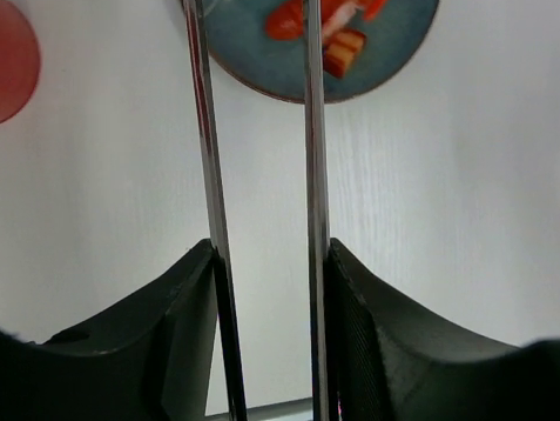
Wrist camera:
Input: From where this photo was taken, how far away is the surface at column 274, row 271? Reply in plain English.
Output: Estimated at 39.7 centimeters.
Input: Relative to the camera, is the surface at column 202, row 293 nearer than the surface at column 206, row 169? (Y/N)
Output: Y
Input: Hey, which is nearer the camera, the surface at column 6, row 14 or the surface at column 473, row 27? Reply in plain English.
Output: The surface at column 6, row 14 is in front.
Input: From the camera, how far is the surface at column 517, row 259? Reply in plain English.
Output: The surface at column 517, row 259 sits about 44.3 centimeters away.
